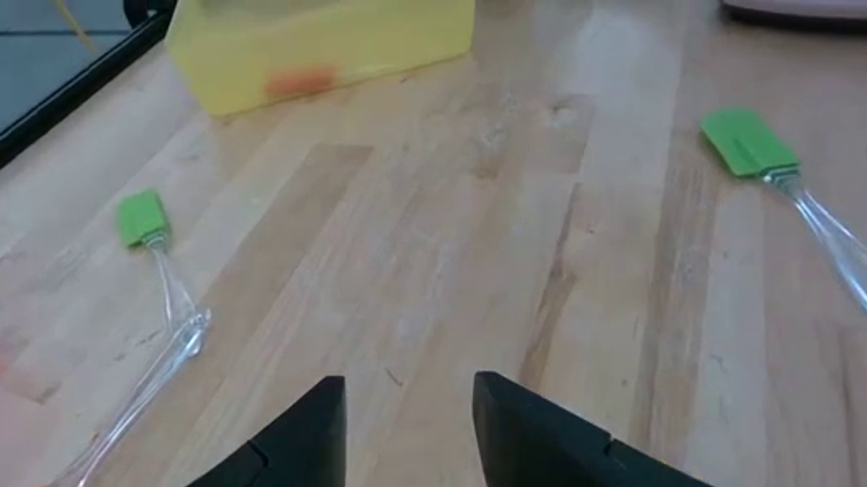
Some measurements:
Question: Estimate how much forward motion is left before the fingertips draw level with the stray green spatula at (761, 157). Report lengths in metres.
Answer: 0.210 m

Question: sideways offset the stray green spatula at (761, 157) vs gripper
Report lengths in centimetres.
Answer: right: 21.8 cm

